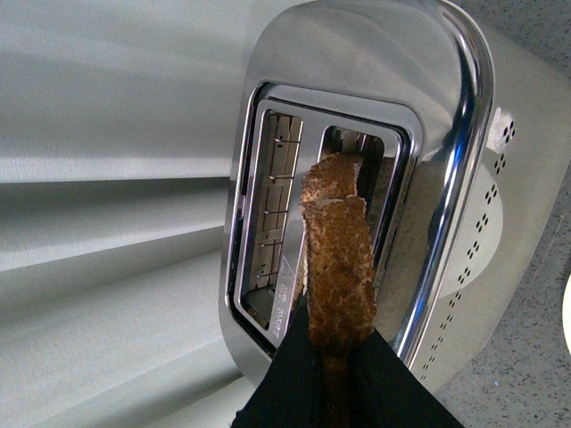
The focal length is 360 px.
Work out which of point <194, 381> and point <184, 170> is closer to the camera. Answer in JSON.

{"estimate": "point <184, 170>"}

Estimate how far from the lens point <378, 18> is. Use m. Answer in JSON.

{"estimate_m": 0.144}

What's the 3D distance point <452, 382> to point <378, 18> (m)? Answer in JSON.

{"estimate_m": 0.326}

